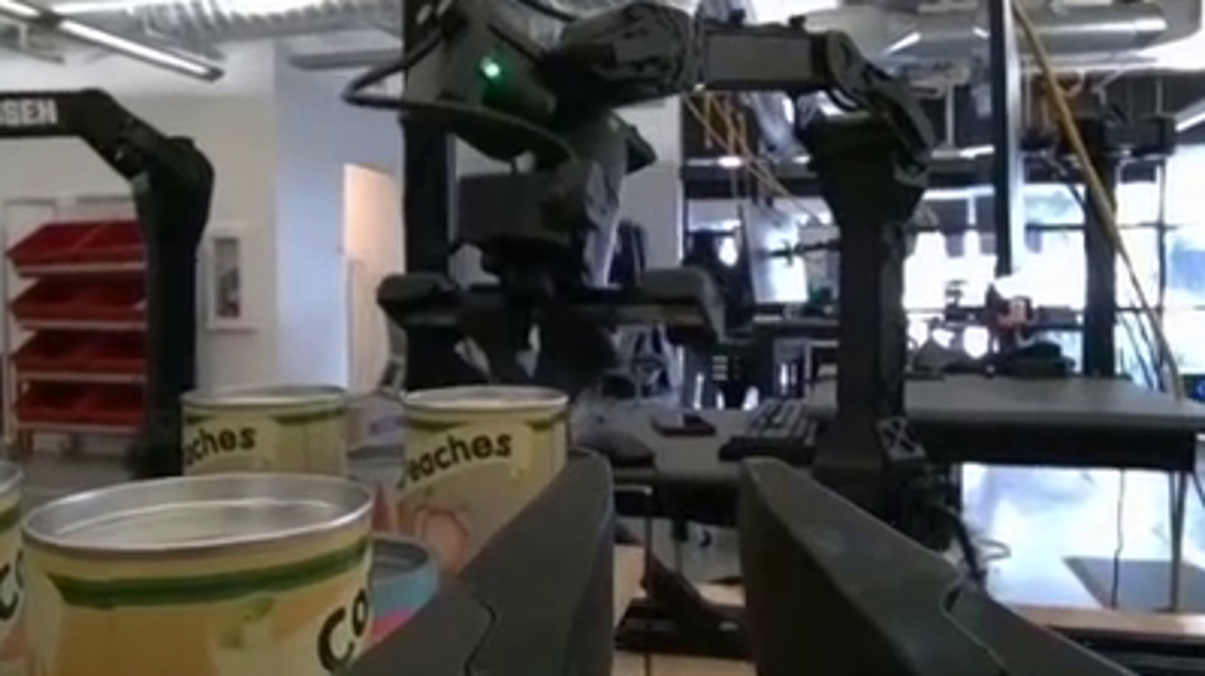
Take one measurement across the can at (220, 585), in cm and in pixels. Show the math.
Real size ≈ 6.3 cm
Edges: (28, 585), (366, 585)
Size in pixels = 366 - 28 = 338 px
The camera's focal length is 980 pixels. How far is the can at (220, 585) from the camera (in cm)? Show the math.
Depth = focal length × real size / size in pixels = 980 × 6.3 / 338 = 18.3 cm
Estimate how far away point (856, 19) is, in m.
5.76
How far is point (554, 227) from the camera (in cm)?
49.5
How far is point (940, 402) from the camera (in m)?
1.18
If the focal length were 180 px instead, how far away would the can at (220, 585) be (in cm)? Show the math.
Depth = focal length × real size / size in pixels = 180 × 6.3 / 338 = 3.4 cm
